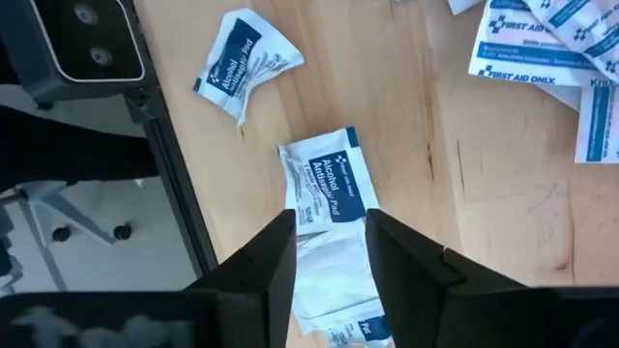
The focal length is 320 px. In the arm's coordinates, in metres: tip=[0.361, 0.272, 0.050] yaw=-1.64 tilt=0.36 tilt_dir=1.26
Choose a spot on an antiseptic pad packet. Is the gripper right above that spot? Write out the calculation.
Antiseptic pad packet: pixel (324, 184)
Spot straight below the gripper: (363, 186)
Error right in the picture ≈ -0.019 m
Error up in the picture ≈ 0.000 m
Picture right, in the arm's axes = (cos(yaw), sin(yaw)) = (cos(-1.64), sin(-1.64)) = (-0.069, -0.998)
Picture up, in the arm's axes = (-sin(yaw), cos(yaw)) = (0.998, -0.069)
Move = error right · picture right + error up · picture up = -0.019 · (-0.069, -0.998) + 0.000 · (0.998, -0.069) = (0.001, 0.019) m
Target = tip + move = (0.361, 0.272) + (0.001, 0.019) = (0.362, 0.291) m
Length of the move = √(0.001² + 0.019²) = 0.019 m
Lined up (within 0.02 m)? 0.019 < 0.02, so yes
